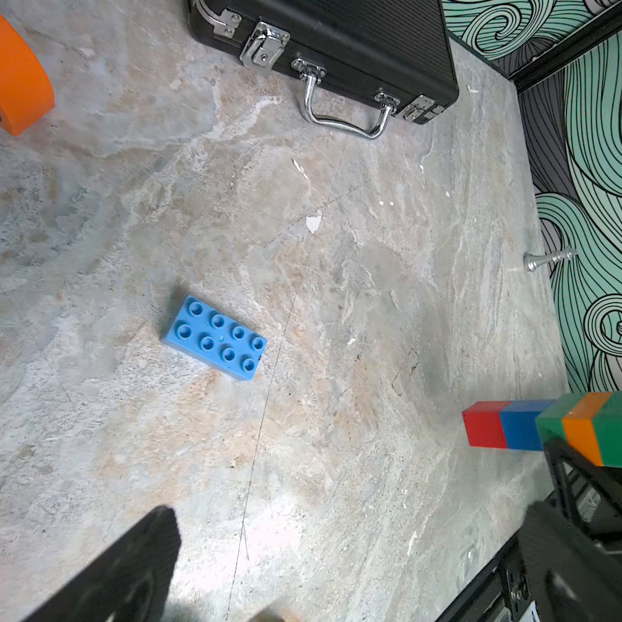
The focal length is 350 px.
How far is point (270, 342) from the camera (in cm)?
28.8
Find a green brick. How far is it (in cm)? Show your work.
Position in the image: (610, 420)
Edges: (612, 466), (618, 391)
Span in pixels = sqrt((618 - 612)**2 + (466 - 391)**2) = 75 px
Real span ~ 5.3 cm
Depth = focal length * real span / span in pixels = 350 * 5.3 / 75 = 24.7 cm
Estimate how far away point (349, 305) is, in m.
0.35
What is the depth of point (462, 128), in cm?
54.6
